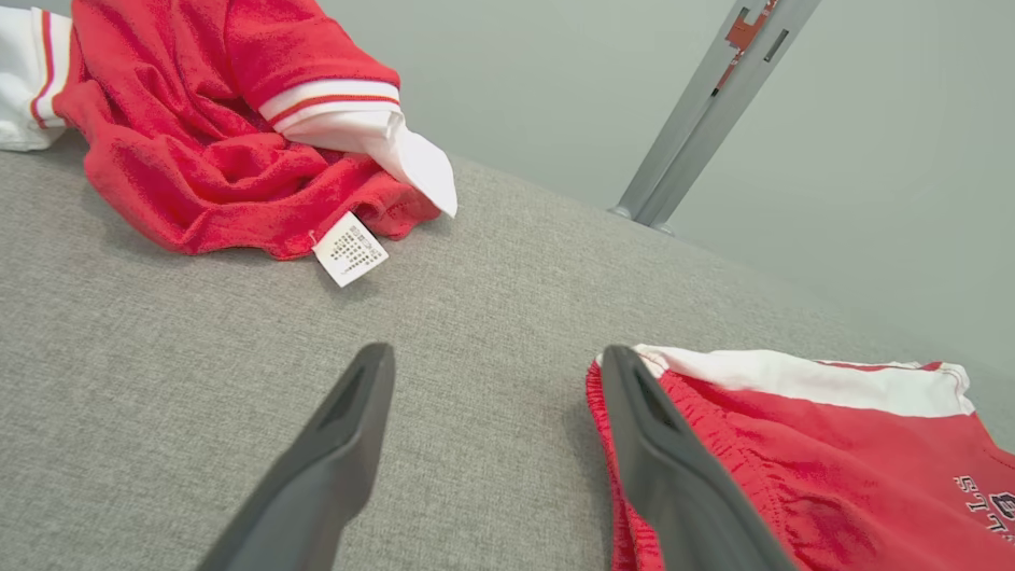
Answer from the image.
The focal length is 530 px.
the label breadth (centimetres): 2.5
